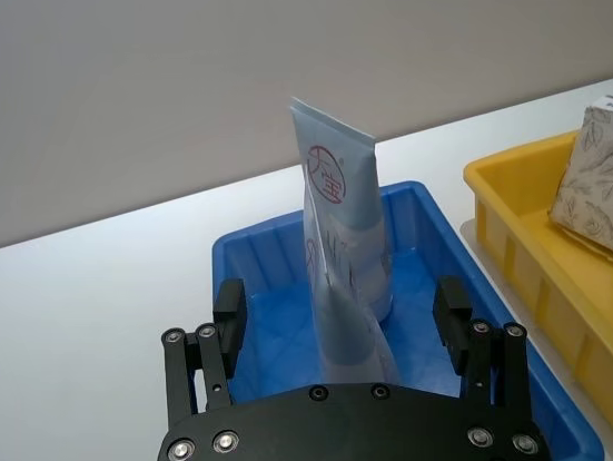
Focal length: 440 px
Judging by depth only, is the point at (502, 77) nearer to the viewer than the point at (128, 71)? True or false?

False

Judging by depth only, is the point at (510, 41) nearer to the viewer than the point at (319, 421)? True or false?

False

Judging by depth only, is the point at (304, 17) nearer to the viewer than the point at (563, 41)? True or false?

True

